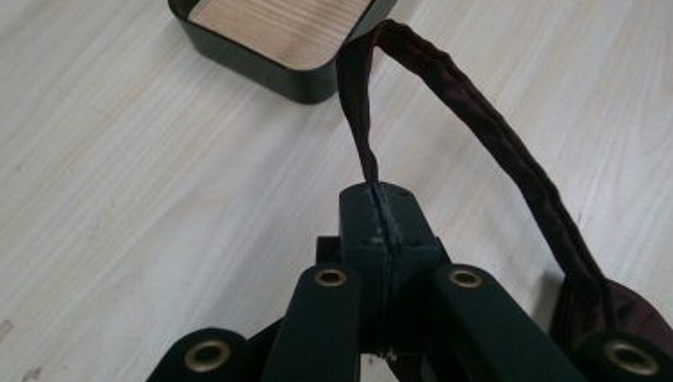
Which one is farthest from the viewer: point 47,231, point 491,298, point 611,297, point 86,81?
point 86,81

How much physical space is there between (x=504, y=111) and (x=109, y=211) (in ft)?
0.69

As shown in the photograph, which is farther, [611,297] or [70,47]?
[70,47]

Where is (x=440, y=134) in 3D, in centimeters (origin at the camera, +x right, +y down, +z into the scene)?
(5.5, -3.0, 20.4)

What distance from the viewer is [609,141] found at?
201 millimetres

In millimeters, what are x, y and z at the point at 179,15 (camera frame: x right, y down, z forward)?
(-81, -90, 199)

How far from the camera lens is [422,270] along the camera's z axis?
0.08 meters

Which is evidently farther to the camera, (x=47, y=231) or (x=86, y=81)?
(x=86, y=81)

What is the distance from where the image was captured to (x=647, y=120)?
0.20 metres

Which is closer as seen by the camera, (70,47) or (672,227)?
(672,227)

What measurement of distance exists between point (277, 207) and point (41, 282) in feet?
0.38

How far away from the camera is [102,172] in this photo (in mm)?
201

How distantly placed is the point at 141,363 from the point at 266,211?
8.7 cm

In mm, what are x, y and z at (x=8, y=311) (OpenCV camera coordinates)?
(-153, 56, 180)

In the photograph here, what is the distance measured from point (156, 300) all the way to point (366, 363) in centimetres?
10.1

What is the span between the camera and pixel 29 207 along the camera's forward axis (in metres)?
0.20

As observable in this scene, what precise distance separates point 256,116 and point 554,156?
0.16 metres

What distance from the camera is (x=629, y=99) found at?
20.8cm

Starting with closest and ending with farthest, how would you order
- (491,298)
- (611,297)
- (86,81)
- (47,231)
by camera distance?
(491,298), (611,297), (47,231), (86,81)

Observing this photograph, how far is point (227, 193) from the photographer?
0.20 metres

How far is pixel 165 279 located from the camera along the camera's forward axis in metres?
0.18

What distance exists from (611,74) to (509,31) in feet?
0.20

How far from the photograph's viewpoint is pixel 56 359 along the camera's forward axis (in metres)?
0.17
